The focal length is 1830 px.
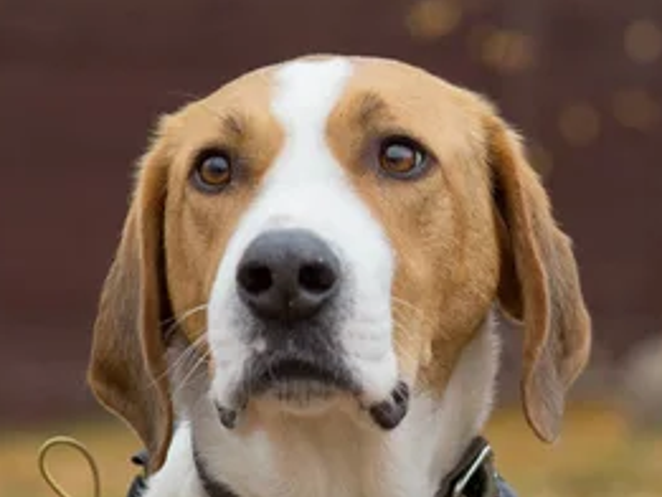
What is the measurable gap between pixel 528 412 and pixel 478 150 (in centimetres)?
42

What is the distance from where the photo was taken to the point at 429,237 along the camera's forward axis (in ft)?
8.93

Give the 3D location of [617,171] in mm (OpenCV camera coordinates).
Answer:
(1733, -471, 11013)

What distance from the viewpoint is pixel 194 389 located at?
109 inches

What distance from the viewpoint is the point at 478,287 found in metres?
2.81

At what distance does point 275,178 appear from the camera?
268 cm

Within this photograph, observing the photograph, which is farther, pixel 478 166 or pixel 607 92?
pixel 607 92

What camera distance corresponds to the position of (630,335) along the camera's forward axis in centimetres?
1103

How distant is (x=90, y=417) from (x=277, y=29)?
2595mm

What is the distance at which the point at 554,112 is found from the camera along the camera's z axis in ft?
36.3

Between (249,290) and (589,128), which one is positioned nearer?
(249,290)

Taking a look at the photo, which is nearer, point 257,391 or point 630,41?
point 257,391

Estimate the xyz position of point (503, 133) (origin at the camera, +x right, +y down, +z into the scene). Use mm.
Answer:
(278, -187, 2949)

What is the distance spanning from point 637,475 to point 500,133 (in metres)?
5.95

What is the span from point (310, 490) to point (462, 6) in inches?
339

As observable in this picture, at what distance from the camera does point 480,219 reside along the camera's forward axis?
285cm

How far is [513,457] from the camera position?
9.47 meters

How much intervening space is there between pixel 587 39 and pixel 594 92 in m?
0.34

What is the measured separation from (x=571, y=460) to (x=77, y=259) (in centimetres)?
346

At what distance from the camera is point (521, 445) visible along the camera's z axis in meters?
9.87

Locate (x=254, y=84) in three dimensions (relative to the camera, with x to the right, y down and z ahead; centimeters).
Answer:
(-11, -25, 281)
